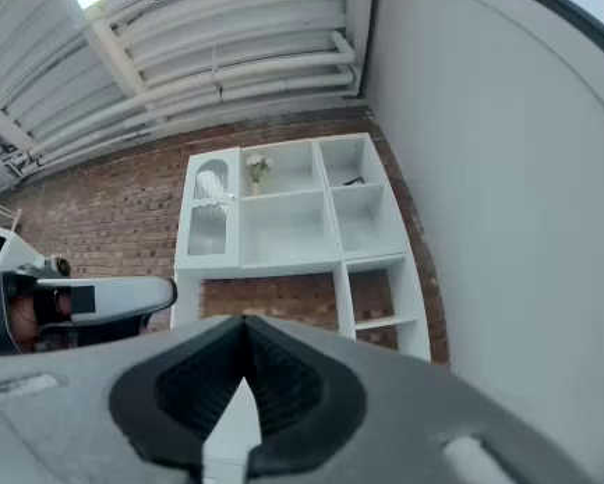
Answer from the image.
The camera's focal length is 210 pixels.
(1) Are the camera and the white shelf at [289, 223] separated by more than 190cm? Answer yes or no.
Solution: no
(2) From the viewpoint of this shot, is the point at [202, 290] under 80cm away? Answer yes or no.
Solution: no
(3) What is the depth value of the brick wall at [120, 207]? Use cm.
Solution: approx. 129.5cm
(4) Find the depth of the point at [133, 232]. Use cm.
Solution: approx. 123.4cm
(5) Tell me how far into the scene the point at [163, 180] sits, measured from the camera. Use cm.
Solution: approx. 138.3cm
